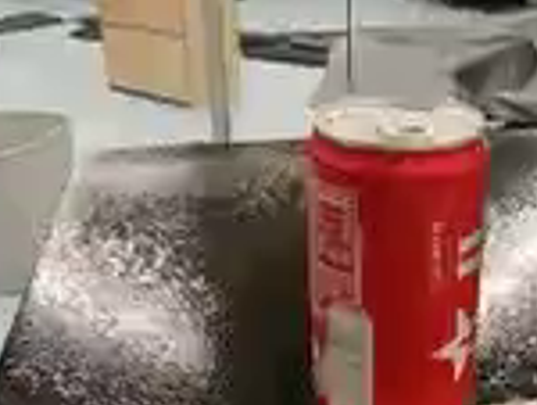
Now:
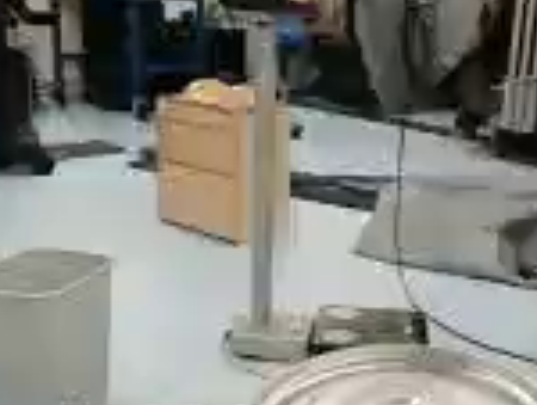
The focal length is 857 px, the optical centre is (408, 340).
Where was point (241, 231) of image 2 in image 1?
[195, 91]
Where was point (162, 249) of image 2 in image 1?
[116, 115]
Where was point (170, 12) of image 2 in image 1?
out of view
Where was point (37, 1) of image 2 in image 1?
out of view
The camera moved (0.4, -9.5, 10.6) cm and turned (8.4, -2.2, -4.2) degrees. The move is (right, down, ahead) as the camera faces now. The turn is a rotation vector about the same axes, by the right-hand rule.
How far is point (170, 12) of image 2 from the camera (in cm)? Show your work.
Match in image 1: out of view, so can't triangulate
Depth ≈ 651.0 cm
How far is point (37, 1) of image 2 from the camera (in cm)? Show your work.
Match in image 1: out of view, so can't triangulate
Depth ≈ 650.6 cm
